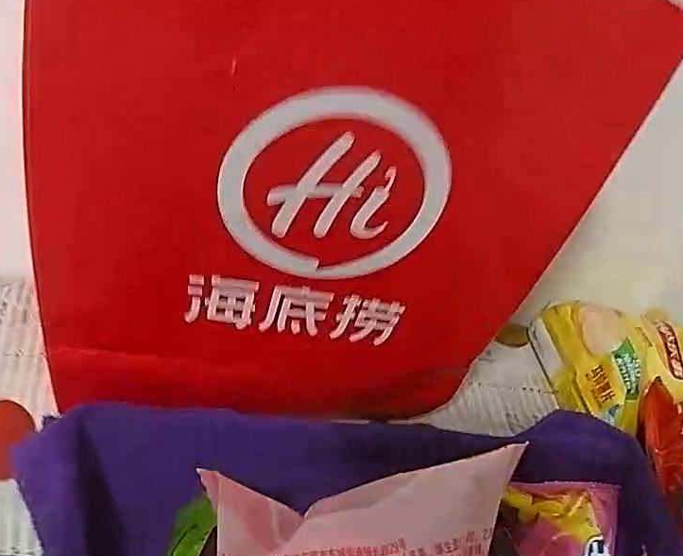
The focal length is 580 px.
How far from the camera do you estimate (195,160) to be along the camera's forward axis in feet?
0.63

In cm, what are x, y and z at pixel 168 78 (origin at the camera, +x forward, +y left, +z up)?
(16.9, 5.3, 6.4)

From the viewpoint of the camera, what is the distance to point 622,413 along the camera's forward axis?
13.78 inches

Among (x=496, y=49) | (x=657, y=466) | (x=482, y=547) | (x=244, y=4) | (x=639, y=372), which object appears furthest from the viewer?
(x=639, y=372)

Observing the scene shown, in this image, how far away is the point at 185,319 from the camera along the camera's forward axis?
0.812ft

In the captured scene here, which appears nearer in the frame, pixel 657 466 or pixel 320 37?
pixel 320 37

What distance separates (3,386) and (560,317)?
0.37m

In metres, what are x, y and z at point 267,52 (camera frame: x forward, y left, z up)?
(0.169, 0.022, 0.070)

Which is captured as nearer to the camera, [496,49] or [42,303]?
[496,49]

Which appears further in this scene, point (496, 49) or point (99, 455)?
point (99, 455)

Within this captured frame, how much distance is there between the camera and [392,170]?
206 mm

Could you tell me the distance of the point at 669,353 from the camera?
1.311 feet

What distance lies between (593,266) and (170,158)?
37.2 cm

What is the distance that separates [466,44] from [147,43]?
0.10m

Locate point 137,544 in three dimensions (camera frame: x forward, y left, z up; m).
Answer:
(0.230, 0.094, -0.116)

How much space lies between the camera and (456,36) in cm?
17.2

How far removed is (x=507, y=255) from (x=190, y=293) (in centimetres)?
13.6

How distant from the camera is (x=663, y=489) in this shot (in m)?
0.32

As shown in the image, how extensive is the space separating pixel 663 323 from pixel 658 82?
0.970 feet

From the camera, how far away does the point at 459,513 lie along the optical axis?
9.2 centimetres

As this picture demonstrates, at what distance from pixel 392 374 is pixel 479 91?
15.7 centimetres

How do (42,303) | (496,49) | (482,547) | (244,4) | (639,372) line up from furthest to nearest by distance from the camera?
(639,372) > (42,303) > (496,49) > (244,4) > (482,547)

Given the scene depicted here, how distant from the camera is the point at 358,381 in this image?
291 mm
